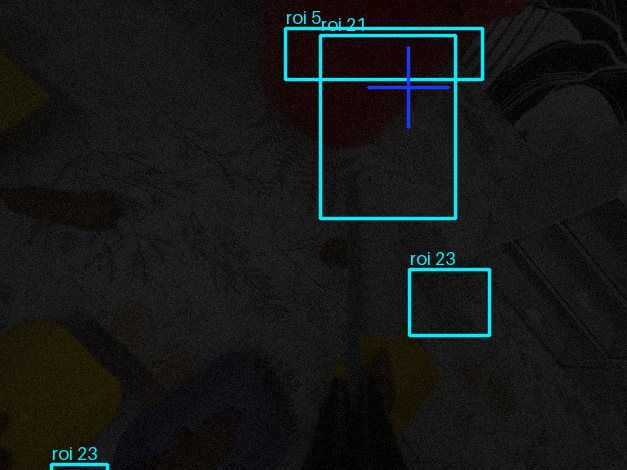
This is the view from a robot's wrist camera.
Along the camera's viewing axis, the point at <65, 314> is 0.21 m out.
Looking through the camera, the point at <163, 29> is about 0.30 m away.
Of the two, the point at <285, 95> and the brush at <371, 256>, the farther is the point at <285, 95>.
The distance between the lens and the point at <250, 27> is 0.33 m.
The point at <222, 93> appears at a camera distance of 0.29 m.
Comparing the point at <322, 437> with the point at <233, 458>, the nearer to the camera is the point at <322, 437>.
